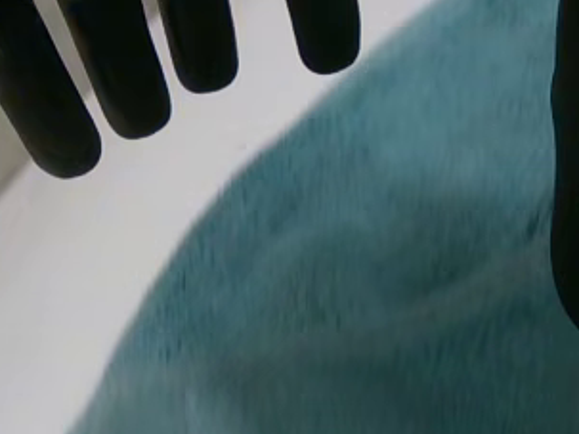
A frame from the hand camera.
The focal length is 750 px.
depth reading for the spot at pixel (165, 228): 40 cm.
the spot at pixel (148, 197) depth value: 43 cm.
camera-to-spot at pixel (138, 251) distance: 40 cm.
the spot at pixel (0, 366) range from camera: 41 cm.
estimated depth of the spot at pixel (176, 207): 40 cm.
the spot at pixel (65, 270) depth: 44 cm.
